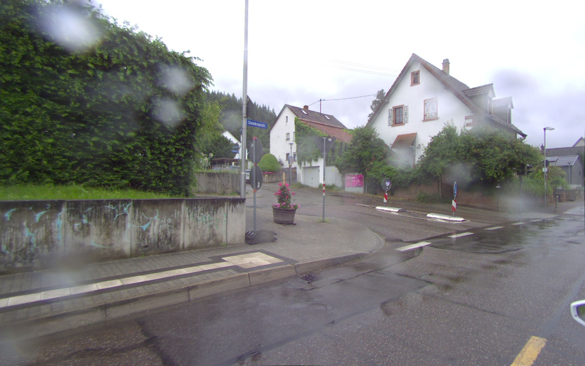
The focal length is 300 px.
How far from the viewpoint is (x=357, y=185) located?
2612cm

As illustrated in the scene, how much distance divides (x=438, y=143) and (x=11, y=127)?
67.5ft

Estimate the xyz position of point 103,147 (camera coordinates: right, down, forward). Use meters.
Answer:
(-4.60, -0.87, 7.22)

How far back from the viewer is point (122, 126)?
7.32m

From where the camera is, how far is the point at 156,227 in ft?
19.6

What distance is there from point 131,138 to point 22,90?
2.19 metres

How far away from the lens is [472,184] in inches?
777

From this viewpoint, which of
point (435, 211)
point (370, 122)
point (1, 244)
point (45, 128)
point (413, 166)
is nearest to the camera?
point (1, 244)

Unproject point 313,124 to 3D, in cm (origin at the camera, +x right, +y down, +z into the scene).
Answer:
(210, -632, 3269)

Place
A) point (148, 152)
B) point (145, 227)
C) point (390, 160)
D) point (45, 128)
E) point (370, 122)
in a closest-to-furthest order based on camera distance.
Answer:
point (145, 227) < point (45, 128) < point (148, 152) < point (390, 160) < point (370, 122)

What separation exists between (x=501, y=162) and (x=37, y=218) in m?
20.4

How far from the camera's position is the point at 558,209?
20.5 m

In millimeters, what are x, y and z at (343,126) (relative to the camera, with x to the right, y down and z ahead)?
(7451, -8722, 46027)

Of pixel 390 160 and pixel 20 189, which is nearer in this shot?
pixel 20 189

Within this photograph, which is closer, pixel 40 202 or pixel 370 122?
pixel 40 202

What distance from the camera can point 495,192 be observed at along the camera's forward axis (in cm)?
1895

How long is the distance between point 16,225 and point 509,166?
2166cm

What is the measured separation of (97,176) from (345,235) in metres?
6.58

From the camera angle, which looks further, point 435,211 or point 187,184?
point 435,211

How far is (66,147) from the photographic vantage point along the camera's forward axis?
693 centimetres

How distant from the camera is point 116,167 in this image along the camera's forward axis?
739cm

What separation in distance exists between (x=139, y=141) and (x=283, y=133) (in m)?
35.1

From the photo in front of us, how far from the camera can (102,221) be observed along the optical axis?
17.6 ft
